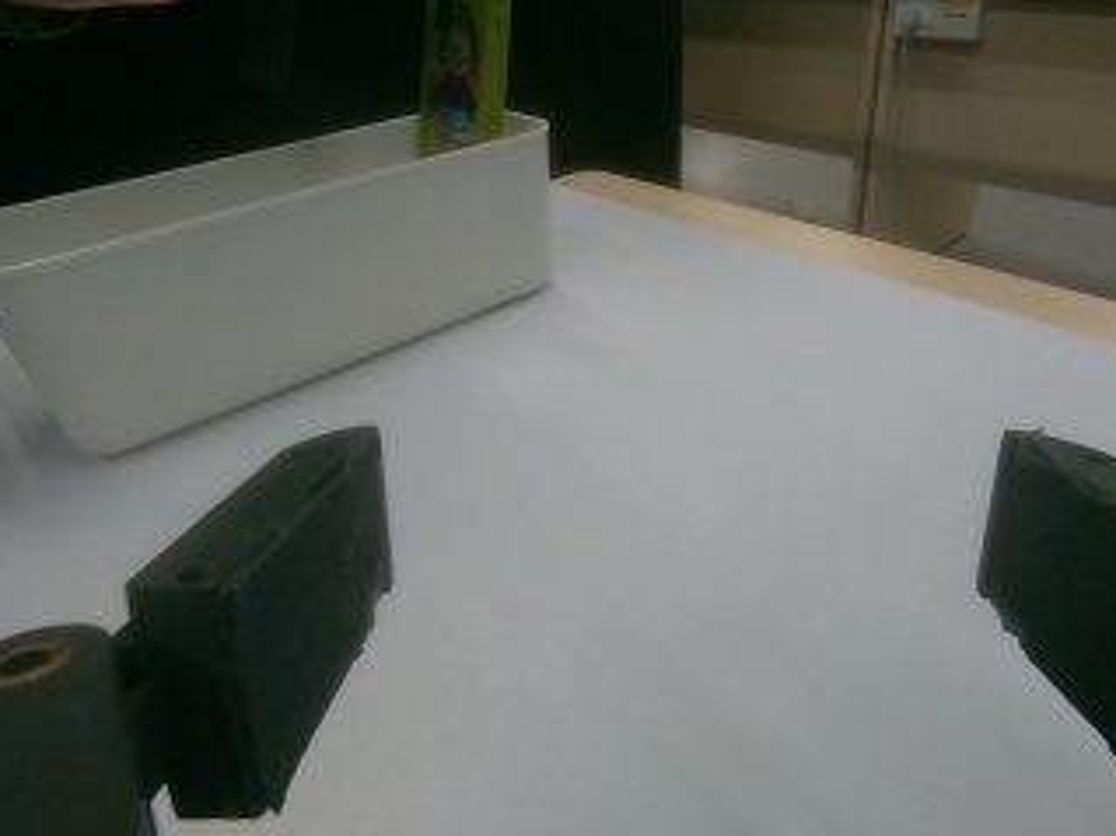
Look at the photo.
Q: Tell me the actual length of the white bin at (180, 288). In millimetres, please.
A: 258 mm
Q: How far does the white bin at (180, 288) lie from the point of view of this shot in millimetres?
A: 324 mm
